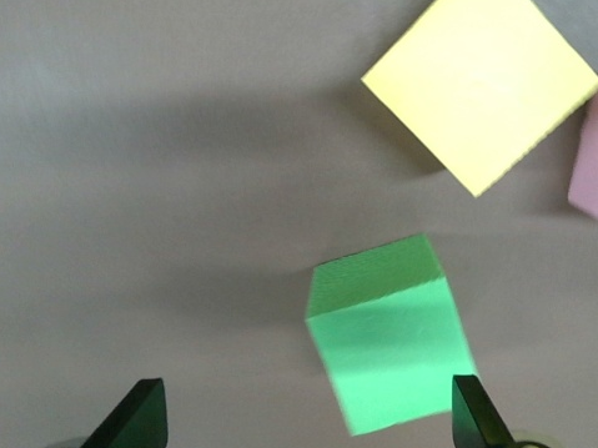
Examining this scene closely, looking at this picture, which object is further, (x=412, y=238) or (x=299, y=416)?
(x=299, y=416)

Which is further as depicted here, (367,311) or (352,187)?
(352,187)

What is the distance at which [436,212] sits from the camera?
240 mm

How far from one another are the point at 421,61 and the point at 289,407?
208 millimetres

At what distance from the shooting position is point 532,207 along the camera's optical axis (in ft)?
0.763

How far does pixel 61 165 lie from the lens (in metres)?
0.259

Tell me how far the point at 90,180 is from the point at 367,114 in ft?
0.482

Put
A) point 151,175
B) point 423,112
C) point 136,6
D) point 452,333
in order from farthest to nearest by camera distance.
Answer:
point 151,175 > point 136,6 > point 452,333 > point 423,112

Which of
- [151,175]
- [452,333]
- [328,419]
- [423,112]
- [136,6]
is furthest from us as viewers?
[328,419]

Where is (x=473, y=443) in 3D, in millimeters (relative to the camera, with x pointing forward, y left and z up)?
(122, -45, -56)

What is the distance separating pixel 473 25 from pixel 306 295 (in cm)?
15.8

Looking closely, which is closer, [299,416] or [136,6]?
[136,6]

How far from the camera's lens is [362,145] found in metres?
0.235

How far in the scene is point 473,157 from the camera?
0.567 ft

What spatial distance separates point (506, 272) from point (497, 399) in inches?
3.05

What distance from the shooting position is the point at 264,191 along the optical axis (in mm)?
249

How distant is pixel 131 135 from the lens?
0.249m

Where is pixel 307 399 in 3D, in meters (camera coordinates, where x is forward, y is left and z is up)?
(0.282, -0.005, -0.101)

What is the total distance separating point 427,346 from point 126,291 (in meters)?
0.167

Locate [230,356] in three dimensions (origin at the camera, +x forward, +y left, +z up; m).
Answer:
(0.279, 0.038, -0.075)

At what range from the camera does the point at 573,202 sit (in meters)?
0.223

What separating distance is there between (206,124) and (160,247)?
0.235 feet

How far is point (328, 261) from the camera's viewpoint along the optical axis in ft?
0.836
